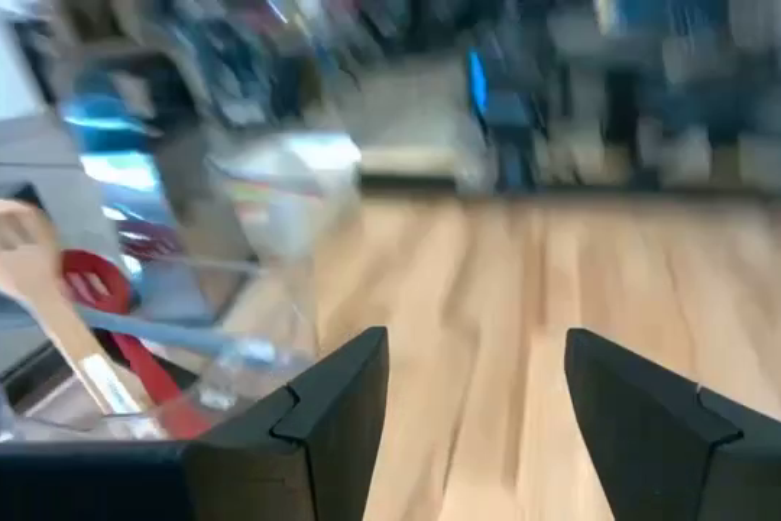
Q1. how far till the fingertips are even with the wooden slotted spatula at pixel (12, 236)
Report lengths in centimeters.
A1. 23.5

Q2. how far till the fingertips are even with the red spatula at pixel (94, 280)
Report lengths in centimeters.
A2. 27.3

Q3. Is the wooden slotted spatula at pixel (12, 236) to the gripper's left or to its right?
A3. left

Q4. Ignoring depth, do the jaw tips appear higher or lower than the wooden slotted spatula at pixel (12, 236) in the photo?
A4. lower

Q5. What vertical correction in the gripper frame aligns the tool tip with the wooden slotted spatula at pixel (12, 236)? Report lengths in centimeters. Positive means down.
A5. 4.3

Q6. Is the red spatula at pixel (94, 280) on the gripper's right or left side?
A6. left

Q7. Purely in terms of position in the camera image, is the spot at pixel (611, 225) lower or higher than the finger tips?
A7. higher

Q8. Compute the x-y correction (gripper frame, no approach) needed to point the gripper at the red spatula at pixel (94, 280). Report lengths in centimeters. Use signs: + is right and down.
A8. -30.4, 9.3

